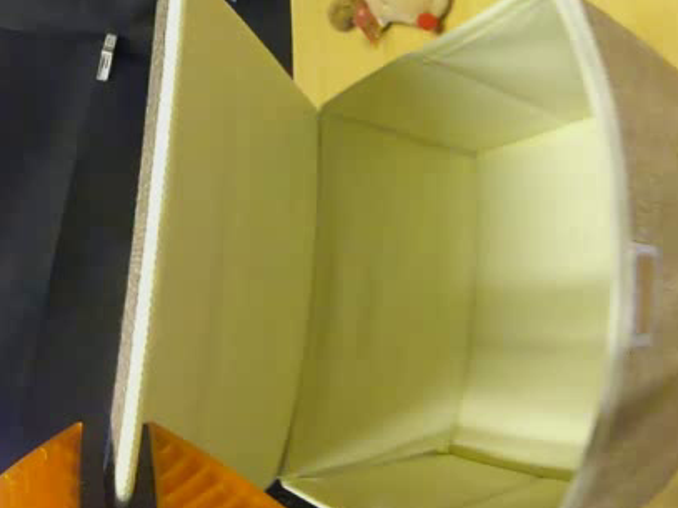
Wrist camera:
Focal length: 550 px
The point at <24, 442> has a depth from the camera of 858 mm.
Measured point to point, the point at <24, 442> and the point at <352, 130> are 924 mm apart.
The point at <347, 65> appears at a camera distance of 656 mm.
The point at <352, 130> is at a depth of 349 mm.
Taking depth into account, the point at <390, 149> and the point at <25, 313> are 840 mm apart.
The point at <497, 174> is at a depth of 418 mm.
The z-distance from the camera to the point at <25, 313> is 900 mm.
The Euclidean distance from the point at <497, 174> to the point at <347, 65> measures 327 mm.
